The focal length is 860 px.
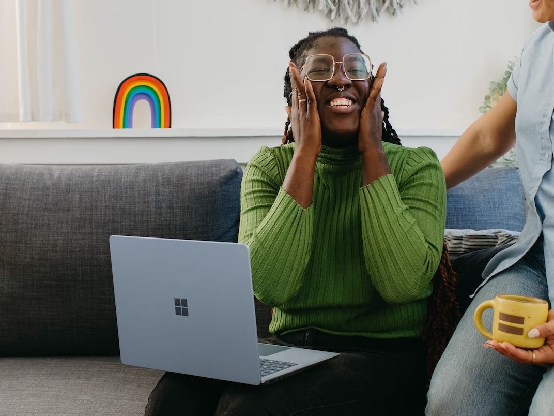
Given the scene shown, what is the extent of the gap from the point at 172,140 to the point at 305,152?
98 centimetres

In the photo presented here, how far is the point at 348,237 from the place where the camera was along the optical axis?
66.1 inches

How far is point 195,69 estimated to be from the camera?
8.62ft

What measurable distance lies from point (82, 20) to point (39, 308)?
1.00 m

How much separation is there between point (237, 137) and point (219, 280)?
4.09 ft

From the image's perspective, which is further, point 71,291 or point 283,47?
point 283,47

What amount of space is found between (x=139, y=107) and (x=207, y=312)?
133 cm

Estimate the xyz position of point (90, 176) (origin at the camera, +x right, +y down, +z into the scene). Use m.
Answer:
(-0.45, -0.08, 2.07)

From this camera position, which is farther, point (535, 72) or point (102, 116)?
point (102, 116)

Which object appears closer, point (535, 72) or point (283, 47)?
point (535, 72)

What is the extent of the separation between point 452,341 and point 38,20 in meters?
1.54

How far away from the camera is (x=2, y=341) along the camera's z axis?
2.02 meters

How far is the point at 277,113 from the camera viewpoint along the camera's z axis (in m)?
2.65

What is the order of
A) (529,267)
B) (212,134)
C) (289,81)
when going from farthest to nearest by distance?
1. (212,134)
2. (289,81)
3. (529,267)

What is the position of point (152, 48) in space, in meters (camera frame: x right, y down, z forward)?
(-0.38, -0.49, 2.61)

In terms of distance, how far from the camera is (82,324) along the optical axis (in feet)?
6.57

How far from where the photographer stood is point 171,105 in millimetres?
2629

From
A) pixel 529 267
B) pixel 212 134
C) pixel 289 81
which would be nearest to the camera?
pixel 529 267

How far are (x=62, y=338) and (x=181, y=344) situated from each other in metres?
0.66

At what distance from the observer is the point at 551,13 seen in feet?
5.07

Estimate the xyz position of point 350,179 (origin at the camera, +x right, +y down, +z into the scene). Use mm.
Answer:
(148, -58, 1726)

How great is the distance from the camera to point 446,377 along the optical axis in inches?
55.9

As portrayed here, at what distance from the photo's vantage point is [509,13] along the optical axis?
2664 millimetres
